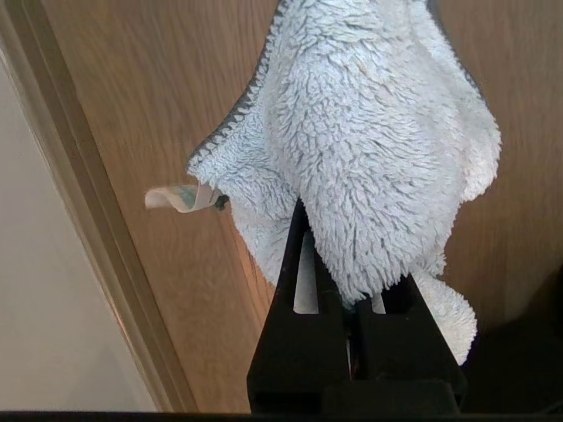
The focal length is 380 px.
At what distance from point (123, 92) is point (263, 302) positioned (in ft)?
1.06

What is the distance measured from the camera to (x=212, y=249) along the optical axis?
51.3 centimetres

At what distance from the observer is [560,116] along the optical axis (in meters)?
0.42

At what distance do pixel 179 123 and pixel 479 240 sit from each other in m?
0.40

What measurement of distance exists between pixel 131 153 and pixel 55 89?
100 millimetres

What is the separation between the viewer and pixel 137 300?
52.4 cm

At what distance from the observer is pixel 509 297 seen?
1.637 ft

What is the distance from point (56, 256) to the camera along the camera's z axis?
417mm

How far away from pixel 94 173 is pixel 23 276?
0.474ft

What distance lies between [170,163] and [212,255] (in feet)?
0.44

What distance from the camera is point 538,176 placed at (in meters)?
0.44

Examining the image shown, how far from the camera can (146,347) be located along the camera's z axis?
537 mm

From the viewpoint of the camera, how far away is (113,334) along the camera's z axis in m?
0.49

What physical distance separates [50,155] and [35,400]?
0.808ft

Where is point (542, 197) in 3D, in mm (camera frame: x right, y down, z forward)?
(324, -16, 452)

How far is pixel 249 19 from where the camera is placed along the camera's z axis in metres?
0.41

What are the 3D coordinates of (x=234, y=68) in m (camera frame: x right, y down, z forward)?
(-0.051, -0.158, 0.428)

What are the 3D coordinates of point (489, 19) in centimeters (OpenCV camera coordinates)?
(22.4, -20.6, 39.8)
